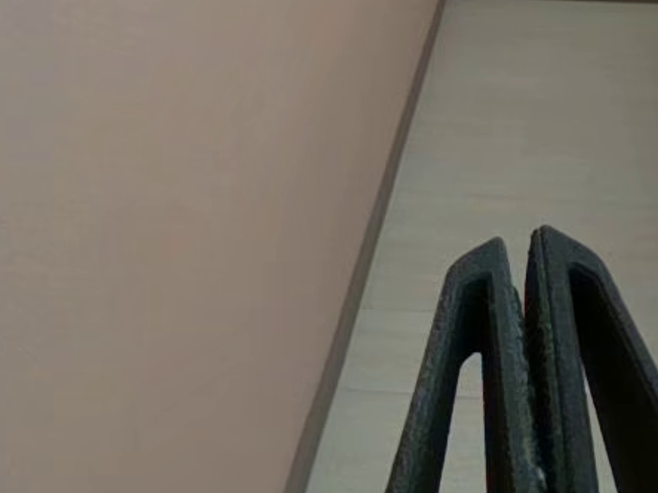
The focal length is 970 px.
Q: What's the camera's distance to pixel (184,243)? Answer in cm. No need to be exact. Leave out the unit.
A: 67
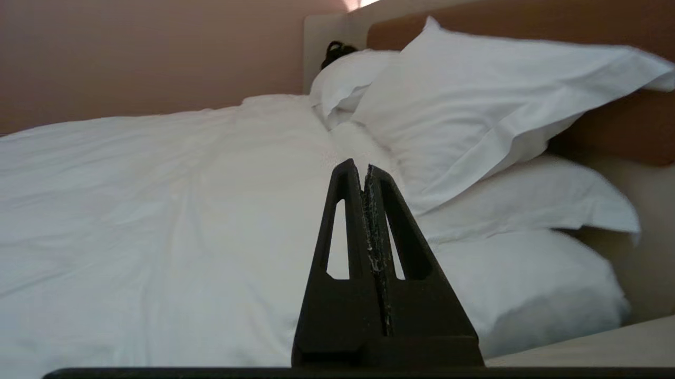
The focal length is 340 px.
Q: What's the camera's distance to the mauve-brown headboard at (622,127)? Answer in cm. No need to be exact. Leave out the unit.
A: 57
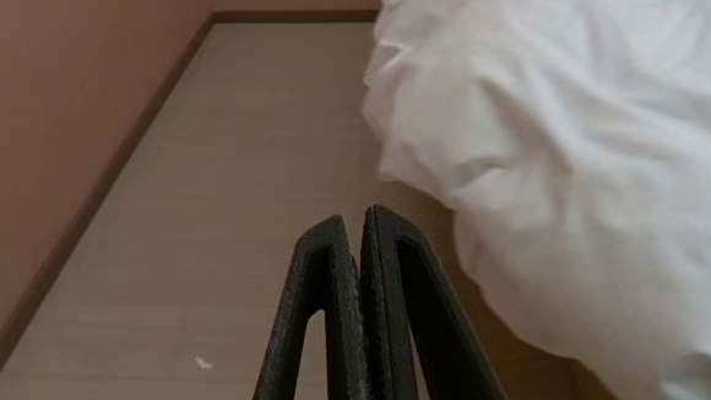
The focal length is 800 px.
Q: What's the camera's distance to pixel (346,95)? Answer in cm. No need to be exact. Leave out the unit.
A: 222
